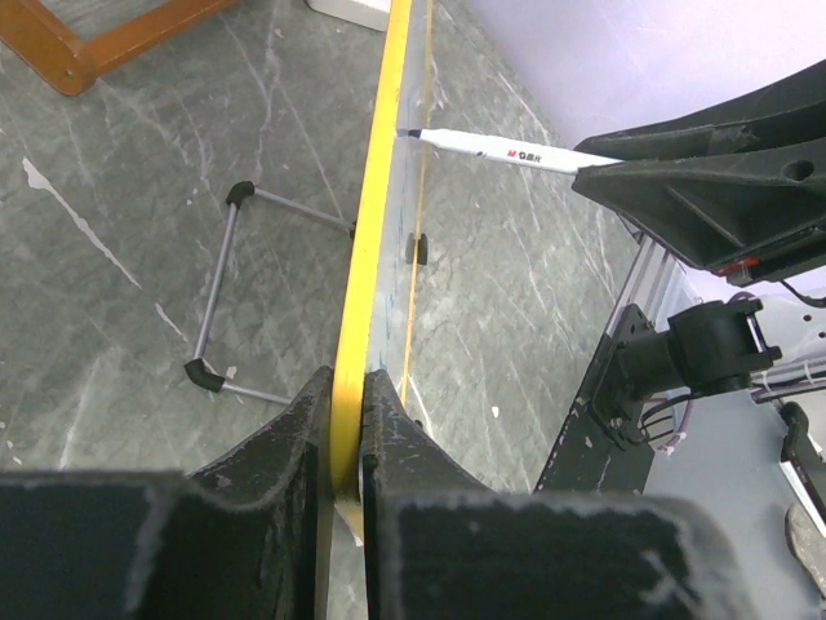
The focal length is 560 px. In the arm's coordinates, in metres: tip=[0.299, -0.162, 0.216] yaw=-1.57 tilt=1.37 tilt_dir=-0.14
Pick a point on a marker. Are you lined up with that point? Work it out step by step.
Marker: at (492, 147)
Where the gripper would land if it went straight down: (148, 478)
Error right in the image: about 0.068 m
Error up in the image: about 0.116 m
Image right, in the arm's axes = (cos(yaw), sin(yaw)) = (cos(-1.57), sin(-1.57)) = (0.001, -1.000)
Image up, in the arm's axes = (-sin(yaw), cos(yaw)) = (1.000, 0.001)
Move = error right * image right + error up * image up = 0.068 * (0.001, -1.000) + 0.116 * (1.000, 0.001) = (0.116, -0.068) m
Goal = tip + move = (0.299, -0.162) + (0.116, -0.068) = (0.415, -0.230) m
Length of the move = sqrt(0.116^2 + (-0.068)^2) = 0.134 m
Lined up (within 0.02 m)? 0.134 >= 0.02, so no
